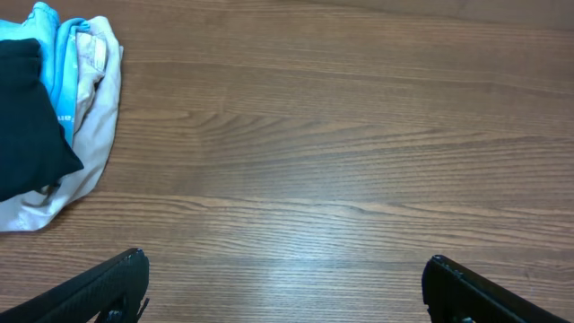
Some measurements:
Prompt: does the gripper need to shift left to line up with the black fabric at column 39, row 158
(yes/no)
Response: Yes.

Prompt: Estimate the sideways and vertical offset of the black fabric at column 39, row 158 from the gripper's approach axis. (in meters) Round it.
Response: It's 0.22 m to the left and 0.04 m down in the gripper's frame.

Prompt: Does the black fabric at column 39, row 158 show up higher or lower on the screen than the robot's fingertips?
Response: The black fabric at column 39, row 158 is higher in the image.

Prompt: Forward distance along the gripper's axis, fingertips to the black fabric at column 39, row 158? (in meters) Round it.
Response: It's 0.16 m.

